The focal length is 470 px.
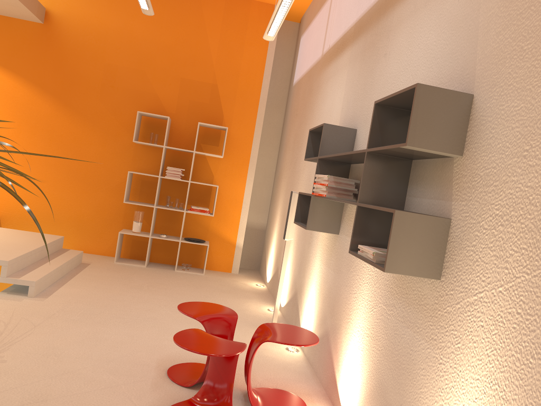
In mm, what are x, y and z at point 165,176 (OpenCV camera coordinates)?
(-1381, -343, 6138)

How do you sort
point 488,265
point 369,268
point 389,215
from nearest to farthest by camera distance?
point 488,265 → point 389,215 → point 369,268

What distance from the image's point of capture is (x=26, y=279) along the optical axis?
419cm

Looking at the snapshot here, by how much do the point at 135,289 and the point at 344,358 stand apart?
280 centimetres

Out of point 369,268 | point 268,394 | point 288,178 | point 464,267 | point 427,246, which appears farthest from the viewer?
point 288,178

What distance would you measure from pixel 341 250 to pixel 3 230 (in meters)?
4.22

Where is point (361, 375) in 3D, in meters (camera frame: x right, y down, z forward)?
(0.51, 0.97, 2.65)

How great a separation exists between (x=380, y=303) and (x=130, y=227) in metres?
4.70

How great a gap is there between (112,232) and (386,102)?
507cm

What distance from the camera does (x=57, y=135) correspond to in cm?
630

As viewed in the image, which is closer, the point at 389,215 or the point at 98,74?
the point at 389,215

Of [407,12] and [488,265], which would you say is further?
[407,12]

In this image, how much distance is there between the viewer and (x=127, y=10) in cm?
632

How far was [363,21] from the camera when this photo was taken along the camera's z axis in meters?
3.71

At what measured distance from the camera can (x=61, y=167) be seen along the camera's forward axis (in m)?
6.33

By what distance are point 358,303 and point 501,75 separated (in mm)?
1572

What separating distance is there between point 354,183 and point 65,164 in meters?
4.55

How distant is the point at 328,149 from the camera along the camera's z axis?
3423 mm

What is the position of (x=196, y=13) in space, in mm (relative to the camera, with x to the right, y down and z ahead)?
(-1015, -2609, 6454)

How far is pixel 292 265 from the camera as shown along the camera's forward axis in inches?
193

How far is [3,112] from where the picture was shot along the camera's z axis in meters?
6.19

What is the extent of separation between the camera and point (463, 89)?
204 cm

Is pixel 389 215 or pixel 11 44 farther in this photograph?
pixel 11 44
